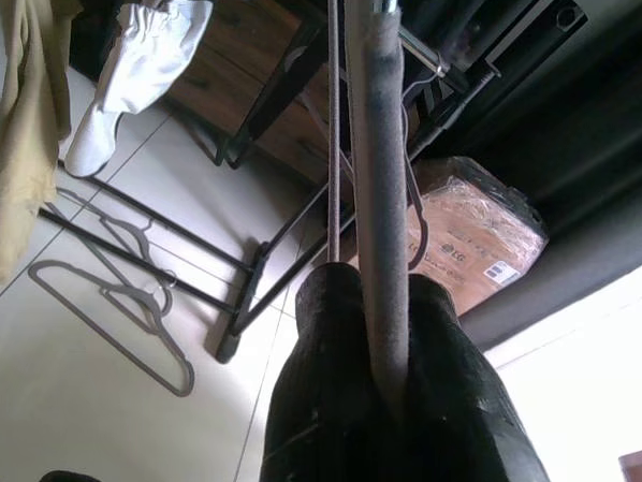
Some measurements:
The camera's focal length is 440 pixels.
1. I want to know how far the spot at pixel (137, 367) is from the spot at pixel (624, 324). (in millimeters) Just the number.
1088
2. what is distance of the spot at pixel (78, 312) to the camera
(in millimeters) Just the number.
852
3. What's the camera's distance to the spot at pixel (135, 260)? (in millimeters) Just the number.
966
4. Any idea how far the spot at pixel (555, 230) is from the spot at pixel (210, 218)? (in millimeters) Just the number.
924
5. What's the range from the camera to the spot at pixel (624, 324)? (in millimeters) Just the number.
1007
